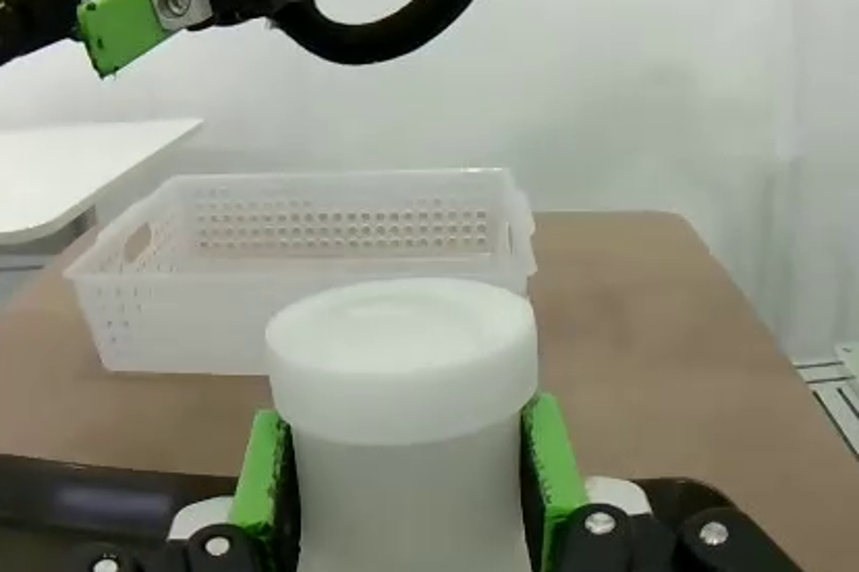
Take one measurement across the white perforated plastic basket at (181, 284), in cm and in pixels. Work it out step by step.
Actual size: about 28.3 cm
Edge pixels: (67, 277), (534, 267)
Size in pixels = sqrt((534 - 67)^2 + (277 - 267)^2) = 467 px
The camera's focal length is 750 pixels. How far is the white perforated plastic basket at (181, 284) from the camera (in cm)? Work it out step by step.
Distance from the camera = focal length * actual size / size in pixels = 750 * 28.3 / 467 = 45.4 cm
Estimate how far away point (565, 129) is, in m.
1.333
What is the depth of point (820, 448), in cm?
34.3
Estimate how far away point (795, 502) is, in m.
0.309
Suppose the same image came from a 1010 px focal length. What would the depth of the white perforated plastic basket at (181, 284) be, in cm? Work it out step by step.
Distance from the camera = focal length * actual size / size in pixels = 1010 * 28.3 / 467 = 61.2 cm
